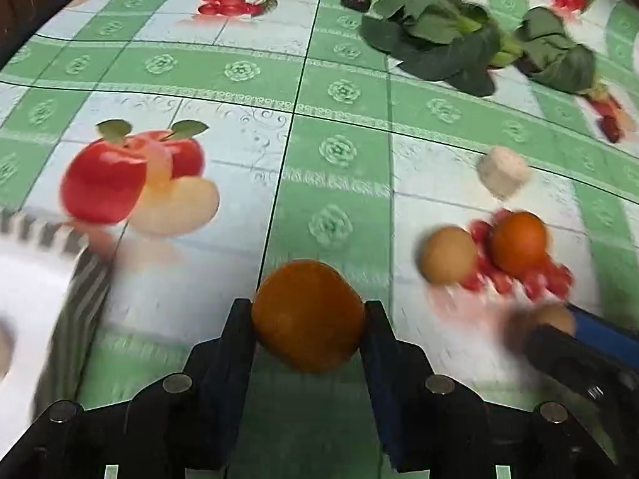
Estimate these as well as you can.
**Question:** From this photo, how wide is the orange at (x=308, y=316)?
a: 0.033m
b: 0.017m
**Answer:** a: 0.033m

